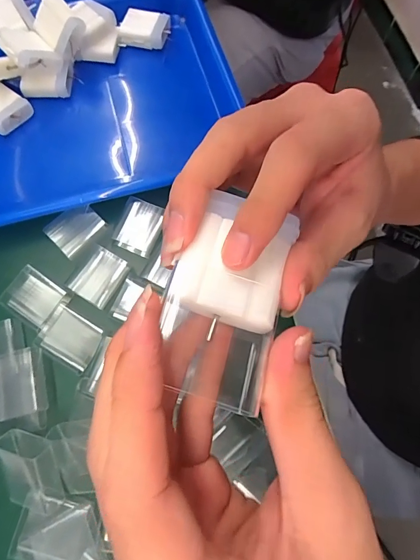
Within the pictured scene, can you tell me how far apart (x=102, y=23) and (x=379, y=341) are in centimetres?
45.1

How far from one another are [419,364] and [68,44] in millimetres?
462

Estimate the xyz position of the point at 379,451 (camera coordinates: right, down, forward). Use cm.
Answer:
(17.6, 17.7, 43.7)

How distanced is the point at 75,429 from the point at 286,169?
23.9 centimetres

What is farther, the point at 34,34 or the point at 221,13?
the point at 221,13

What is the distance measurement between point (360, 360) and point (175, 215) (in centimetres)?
38.1

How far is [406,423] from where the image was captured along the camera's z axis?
1.362 ft

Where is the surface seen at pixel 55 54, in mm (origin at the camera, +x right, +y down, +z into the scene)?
(-154, -224, 342)

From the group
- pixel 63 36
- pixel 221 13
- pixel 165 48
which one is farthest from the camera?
pixel 221 13

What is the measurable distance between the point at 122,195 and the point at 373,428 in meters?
0.368

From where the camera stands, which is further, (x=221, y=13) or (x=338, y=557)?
(x=221, y=13)

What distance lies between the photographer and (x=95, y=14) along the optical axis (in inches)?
14.27

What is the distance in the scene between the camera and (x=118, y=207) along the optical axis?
328 millimetres

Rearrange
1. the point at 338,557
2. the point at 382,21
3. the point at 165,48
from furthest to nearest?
the point at 382,21, the point at 165,48, the point at 338,557

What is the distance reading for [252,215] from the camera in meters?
0.134

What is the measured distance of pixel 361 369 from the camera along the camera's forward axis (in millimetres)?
455

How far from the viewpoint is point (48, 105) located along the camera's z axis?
1.203 feet

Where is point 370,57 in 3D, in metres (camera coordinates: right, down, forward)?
(0.529, -0.751, 1.233)

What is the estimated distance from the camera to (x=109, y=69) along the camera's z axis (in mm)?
385

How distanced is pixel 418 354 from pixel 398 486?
149mm

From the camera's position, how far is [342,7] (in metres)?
0.674

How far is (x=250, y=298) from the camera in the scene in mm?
141

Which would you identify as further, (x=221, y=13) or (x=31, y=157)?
(x=221, y=13)
